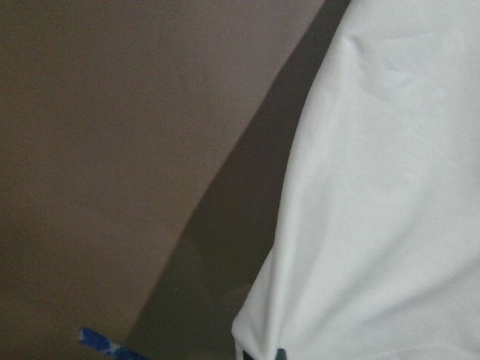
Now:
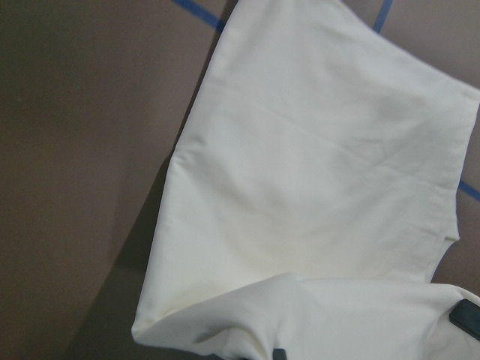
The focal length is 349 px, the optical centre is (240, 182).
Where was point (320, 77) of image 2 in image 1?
out of view
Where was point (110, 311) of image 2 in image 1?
[253, 177]
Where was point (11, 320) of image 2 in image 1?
[131, 163]
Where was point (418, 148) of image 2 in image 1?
out of view
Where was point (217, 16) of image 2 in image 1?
out of view
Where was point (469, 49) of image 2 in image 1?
out of view
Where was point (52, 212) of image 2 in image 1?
[196, 23]
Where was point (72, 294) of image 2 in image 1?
[208, 143]
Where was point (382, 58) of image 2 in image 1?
out of view
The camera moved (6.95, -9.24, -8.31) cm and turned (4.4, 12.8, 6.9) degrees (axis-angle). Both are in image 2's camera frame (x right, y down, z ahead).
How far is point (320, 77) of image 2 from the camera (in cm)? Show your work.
In image 1: out of view, so can't triangulate
Depth ~ 34.1 cm
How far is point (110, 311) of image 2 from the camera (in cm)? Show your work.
In image 1: (253, 177)
Lens distortion: small
With the camera's turn undone = (253, 177) rotated by (-4.4, -12.8, -6.9) degrees = (175, 207)
Shift in y = 207 - 311 = -104 px
Pixels from centre = 207 - 182 = 25 px
Depth = (focal length * move down - pixels from centre * move ahead) / shift = (349 * (-9.24) - 25 * (-8.31)) / (-104) = (-3224.76 - (-207.75)) / (-104) = -3017.01 / (-104) = 29.0 cm
